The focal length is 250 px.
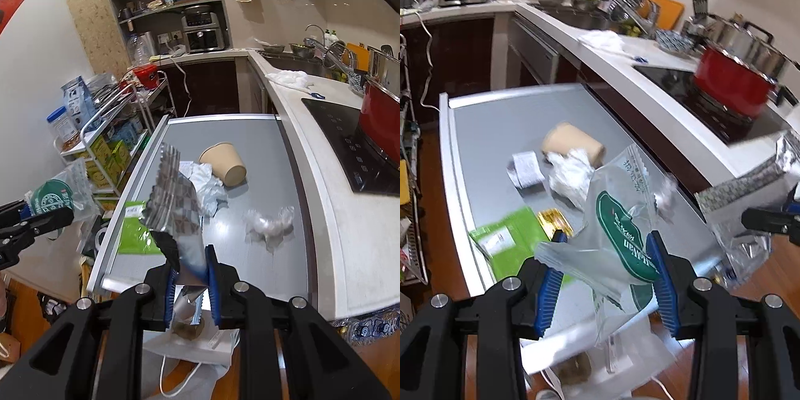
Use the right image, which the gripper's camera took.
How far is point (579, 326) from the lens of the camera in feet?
0.850

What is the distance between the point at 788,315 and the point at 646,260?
63mm

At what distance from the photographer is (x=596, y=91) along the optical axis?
572 mm

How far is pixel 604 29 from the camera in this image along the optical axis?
3.667 ft

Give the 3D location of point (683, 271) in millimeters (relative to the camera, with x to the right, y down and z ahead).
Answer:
(31, 27, 87)

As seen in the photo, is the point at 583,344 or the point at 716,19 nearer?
the point at 583,344

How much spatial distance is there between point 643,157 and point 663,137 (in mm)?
68

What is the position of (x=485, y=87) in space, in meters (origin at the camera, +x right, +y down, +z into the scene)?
(-0.727, -0.695, 1.308)

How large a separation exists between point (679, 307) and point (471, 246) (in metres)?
0.278

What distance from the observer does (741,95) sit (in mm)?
416

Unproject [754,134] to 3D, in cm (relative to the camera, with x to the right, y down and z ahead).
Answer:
(33.5, -13.8, 44.4)

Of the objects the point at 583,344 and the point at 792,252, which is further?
the point at 792,252

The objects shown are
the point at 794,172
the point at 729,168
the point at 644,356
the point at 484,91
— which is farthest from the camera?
the point at 484,91

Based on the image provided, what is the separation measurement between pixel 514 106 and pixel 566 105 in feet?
0.403

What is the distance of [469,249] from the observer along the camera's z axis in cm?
26.5

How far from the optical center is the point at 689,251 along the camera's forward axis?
36.0 centimetres

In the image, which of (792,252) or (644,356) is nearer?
(644,356)

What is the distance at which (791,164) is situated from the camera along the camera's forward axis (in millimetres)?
134

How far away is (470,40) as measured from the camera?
39.41 inches

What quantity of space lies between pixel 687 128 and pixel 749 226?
23.6cm

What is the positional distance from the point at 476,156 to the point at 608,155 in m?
0.244

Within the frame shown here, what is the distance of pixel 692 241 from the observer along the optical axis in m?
0.374

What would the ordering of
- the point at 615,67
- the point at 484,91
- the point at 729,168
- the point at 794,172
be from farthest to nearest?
the point at 484,91 → the point at 615,67 → the point at 729,168 → the point at 794,172
